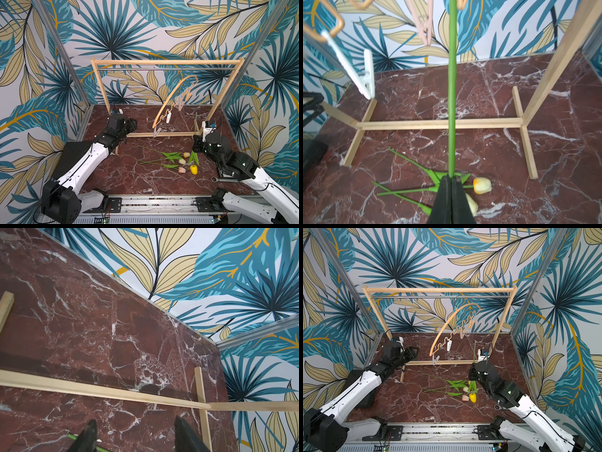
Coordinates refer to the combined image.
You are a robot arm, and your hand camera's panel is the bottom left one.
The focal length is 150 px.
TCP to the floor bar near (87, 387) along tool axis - 5.5 in
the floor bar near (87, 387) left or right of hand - Left
